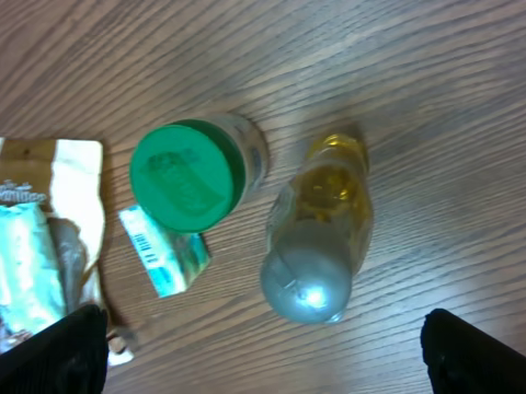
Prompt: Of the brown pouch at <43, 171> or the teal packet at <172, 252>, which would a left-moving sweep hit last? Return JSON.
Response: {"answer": "the brown pouch"}

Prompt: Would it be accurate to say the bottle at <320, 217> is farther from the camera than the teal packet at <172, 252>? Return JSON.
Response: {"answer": "no"}

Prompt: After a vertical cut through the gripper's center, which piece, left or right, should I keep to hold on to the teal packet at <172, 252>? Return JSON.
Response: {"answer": "left"}

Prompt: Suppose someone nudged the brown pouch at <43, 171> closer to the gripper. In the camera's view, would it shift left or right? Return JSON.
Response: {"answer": "right"}

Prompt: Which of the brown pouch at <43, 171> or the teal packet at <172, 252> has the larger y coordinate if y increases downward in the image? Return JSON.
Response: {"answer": "the teal packet"}

